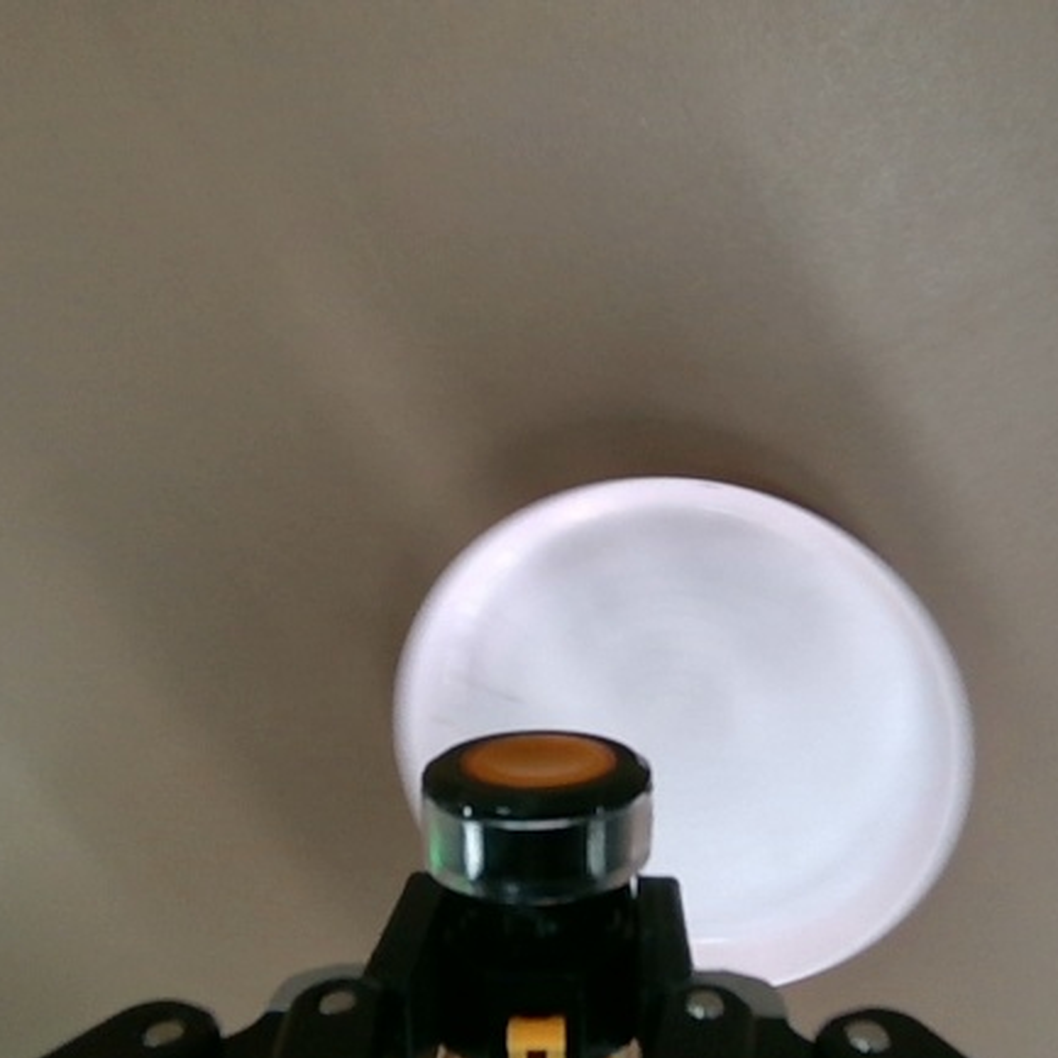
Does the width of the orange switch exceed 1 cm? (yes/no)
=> Yes
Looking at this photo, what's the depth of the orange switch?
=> ~13.2 cm
